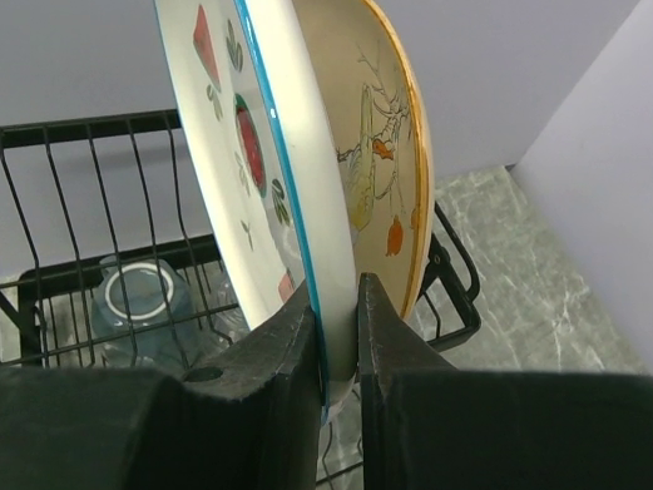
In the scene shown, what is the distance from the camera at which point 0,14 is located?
30.4cm

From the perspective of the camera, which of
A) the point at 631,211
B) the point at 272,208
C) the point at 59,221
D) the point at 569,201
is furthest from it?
the point at 569,201

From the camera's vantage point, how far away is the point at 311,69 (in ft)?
0.325

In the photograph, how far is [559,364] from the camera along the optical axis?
57.0 centimetres

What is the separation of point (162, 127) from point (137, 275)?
0.121 metres

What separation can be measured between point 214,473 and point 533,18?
1.793 ft

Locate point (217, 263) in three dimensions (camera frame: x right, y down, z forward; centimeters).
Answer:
(-11.9, 2.0, 55.1)

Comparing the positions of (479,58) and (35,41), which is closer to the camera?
(35,41)

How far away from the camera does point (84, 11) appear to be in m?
0.319

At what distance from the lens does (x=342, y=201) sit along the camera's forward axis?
0.104 meters

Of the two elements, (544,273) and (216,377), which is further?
(544,273)

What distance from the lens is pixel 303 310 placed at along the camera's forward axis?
0.362ft

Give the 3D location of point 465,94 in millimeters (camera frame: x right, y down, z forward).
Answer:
(158, -171, 544)

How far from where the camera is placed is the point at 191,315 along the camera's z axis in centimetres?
38.0

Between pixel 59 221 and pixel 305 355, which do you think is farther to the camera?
pixel 59 221

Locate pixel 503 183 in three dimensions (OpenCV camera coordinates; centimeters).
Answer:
(26.1, -9.1, 70.9)

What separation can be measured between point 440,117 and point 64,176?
0.390 m

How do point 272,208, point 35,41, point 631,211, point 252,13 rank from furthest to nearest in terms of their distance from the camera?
1. point 631,211
2. point 35,41
3. point 272,208
4. point 252,13

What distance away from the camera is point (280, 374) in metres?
0.075

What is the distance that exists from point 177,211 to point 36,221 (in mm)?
126

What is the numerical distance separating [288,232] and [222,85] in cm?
6.9

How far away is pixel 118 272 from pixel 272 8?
1.050 feet

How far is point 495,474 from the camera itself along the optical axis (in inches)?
1.15
